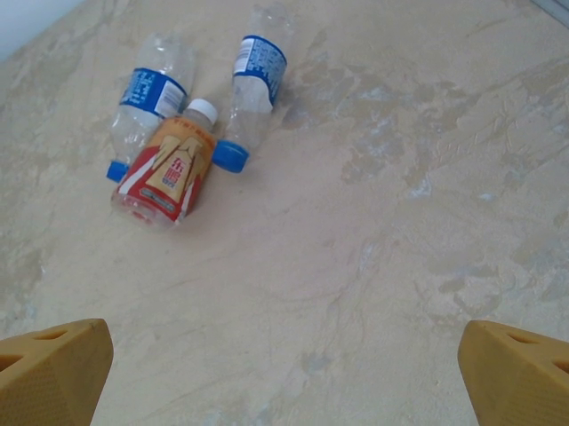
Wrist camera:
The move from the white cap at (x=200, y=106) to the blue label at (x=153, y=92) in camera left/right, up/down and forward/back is 4.4 centimeters left, 1.1 centimeters up and 0.6 centimeters back.
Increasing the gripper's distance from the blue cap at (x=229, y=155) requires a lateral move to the right.
